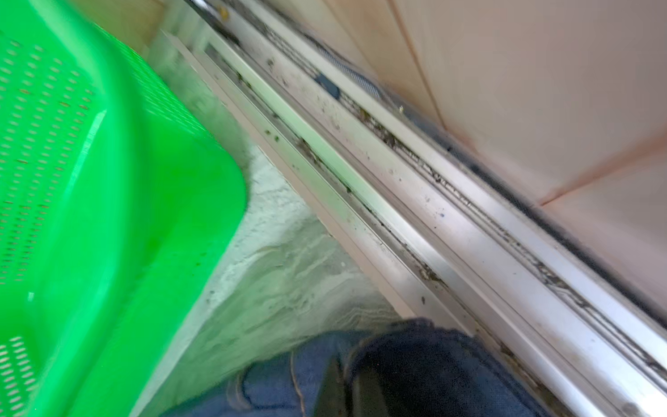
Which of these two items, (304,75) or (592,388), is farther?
(304,75)

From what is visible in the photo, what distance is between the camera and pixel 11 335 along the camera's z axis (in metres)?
0.325

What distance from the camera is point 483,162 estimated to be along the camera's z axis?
6.30 inches

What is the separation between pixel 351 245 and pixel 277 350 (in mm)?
80

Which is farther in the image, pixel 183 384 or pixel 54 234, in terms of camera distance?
pixel 54 234

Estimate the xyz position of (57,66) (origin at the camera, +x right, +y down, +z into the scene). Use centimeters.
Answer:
(-22.4, -10.8, 24.8)

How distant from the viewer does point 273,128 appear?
0.216 metres

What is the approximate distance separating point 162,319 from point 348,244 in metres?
0.125

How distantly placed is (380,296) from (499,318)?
0.199 feet

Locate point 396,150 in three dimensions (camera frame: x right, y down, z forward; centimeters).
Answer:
(4.4, -3.8, 20.6)

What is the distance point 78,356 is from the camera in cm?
11.5

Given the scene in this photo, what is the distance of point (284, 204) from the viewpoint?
0.189 m

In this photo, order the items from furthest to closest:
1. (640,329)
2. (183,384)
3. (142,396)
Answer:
1. (142,396)
2. (183,384)
3. (640,329)

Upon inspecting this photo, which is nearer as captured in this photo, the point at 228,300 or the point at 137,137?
the point at 137,137

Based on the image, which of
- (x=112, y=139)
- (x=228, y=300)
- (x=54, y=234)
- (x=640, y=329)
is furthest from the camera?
(x=54, y=234)

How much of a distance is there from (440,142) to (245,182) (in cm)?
13.0

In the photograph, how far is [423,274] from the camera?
171 mm

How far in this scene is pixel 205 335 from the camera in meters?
0.222

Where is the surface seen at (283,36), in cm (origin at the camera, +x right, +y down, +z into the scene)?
(-4.1, -13.3, 24.6)

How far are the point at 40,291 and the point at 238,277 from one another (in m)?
0.293

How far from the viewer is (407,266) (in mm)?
173

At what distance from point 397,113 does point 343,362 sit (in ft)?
0.512

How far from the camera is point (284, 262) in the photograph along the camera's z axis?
189 millimetres
